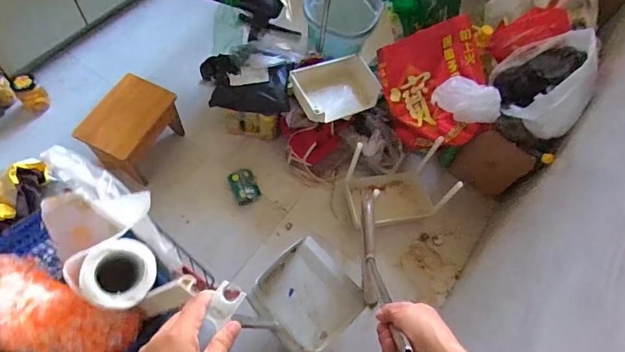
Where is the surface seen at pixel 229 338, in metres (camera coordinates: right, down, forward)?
(-0.082, 0.160, 0.399)

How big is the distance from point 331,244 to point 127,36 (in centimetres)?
122.9

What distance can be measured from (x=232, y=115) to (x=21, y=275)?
3.831ft

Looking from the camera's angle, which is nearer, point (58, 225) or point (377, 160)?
point (58, 225)

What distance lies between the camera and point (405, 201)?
1515 mm

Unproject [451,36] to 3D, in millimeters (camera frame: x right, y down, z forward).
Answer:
(484, -486, 1411)

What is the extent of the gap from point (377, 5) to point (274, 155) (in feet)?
2.26

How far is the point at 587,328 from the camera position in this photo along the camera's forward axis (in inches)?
22.95

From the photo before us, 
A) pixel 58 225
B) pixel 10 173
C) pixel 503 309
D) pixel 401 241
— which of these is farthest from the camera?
pixel 401 241

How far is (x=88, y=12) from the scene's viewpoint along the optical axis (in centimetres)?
164.7

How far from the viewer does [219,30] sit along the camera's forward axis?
1405mm

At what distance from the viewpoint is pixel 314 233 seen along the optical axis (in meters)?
1.46

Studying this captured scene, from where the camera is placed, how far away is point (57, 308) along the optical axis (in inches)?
18.28

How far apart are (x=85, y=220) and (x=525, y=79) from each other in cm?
140.6

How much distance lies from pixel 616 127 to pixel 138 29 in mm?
1753

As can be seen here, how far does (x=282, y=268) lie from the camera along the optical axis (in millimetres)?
1225

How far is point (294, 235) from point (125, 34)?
3.715 feet

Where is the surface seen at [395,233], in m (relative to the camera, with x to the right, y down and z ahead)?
(0.311, 0.214, 1.515)

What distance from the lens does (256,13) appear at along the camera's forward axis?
164.0 centimetres

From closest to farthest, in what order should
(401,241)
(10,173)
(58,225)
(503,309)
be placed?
(58,225)
(503,309)
(10,173)
(401,241)

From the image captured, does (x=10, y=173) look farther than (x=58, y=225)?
Yes

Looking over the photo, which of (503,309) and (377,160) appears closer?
(503,309)

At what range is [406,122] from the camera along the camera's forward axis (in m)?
1.42
